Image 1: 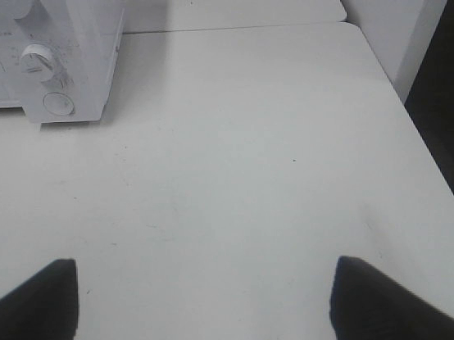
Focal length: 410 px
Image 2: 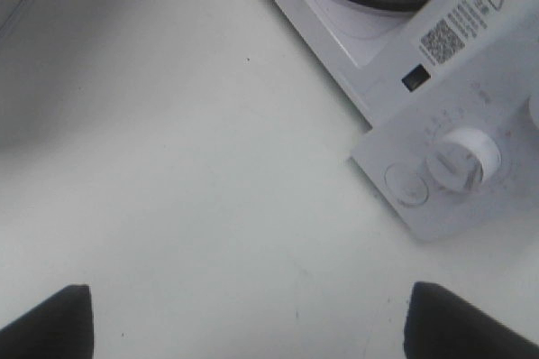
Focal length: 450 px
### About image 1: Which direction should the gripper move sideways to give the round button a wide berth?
Right.

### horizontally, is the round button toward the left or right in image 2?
Right.

